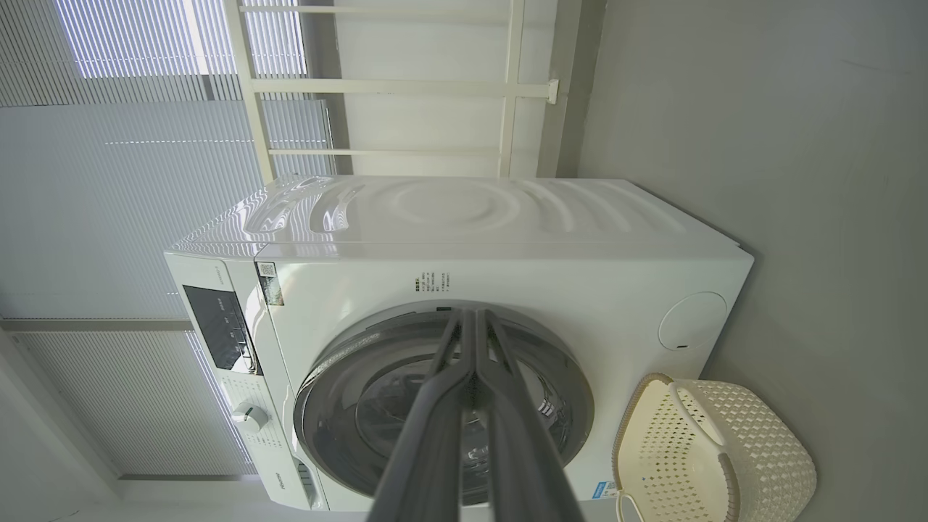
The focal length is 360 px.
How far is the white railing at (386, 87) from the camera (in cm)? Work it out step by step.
Physical size: about 89.9 cm
Opposite edges: (241, 92), (557, 82)
Apparent size = sqrt((557 - 241)^2 + (92 - 82)^2) = 316 px
Distance from the camera = focal length * physical size / apparent size = 360 * 89.9 / 316 = 102.4 cm
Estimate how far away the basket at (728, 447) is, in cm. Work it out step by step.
Physical size: about 27.8 cm
Opposite edges: (614, 447), (803, 447)
Apparent size = 803 - 614 = 189 px
Distance from the camera = focal length * physical size / apparent size = 360 * 27.8 / 189 = 53.0 cm
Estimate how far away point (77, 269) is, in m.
1.252
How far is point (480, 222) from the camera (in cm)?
53.7
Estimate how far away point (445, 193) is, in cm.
64.6
